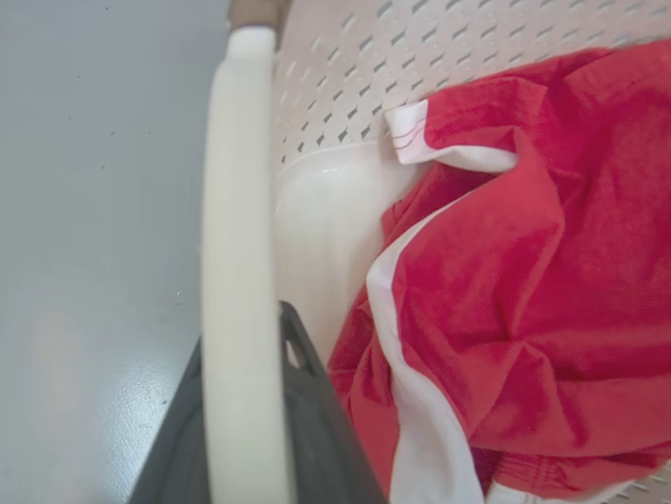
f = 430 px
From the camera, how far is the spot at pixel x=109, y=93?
21.8 cm
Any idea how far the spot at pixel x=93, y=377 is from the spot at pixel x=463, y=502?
18.0 cm
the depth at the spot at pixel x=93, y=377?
20.6 cm
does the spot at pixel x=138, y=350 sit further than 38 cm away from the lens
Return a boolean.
false
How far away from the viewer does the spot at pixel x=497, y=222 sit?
18.0 cm
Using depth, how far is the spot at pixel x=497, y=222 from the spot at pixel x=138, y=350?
18.2 cm
